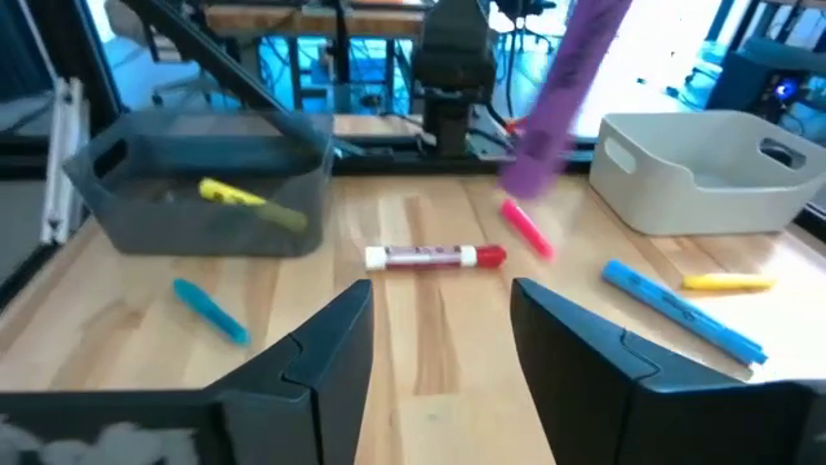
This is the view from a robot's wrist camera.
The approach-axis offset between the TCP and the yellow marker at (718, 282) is 9 inches.
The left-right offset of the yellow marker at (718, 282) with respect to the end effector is 10 inches to the right.
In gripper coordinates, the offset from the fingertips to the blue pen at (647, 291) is 7 inches to the right, 4 inches down and 8 inches forward.
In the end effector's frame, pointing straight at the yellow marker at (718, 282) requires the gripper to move down.
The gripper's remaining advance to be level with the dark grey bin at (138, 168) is 12 inches.
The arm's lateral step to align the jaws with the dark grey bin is 11 inches to the left.
